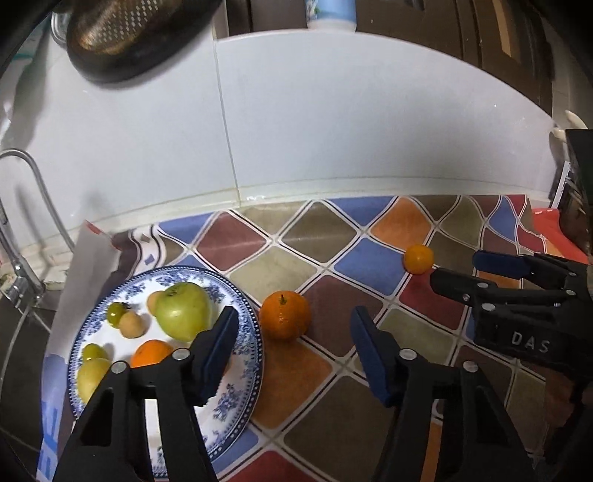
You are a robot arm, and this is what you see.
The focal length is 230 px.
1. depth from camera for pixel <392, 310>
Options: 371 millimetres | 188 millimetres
188 millimetres
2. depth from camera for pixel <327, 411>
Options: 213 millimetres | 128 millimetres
128 millimetres
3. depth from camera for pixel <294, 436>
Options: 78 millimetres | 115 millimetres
115 millimetres
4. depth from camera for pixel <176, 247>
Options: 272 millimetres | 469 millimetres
272 millimetres
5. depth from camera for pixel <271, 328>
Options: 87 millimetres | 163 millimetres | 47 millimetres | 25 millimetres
163 millimetres
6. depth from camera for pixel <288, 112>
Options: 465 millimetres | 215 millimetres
215 millimetres
